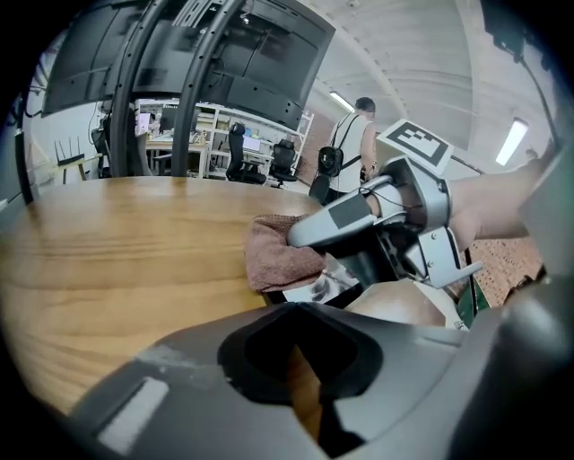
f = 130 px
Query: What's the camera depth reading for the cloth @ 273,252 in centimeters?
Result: approx. 12.2 centimeters
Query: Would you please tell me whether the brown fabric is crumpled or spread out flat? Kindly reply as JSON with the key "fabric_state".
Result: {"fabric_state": "crumpled"}
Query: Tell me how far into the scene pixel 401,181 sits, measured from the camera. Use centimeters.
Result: approx. 9.5 centimeters
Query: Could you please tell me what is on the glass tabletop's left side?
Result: The tabletop is actually wooden rather than glass, and its left side looks clear.
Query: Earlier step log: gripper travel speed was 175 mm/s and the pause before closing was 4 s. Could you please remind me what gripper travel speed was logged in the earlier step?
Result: The logged gripper travel speed was 175 mm/s.
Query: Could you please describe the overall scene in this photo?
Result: The view is across a wooden table in a bright indoor workspace, with parts of a gripper in the foreground and another gripper-like device with a black-and-white marker at the right. Office chairs, shelves and large dark screens are in the background, and someone stands facing away from the camera.
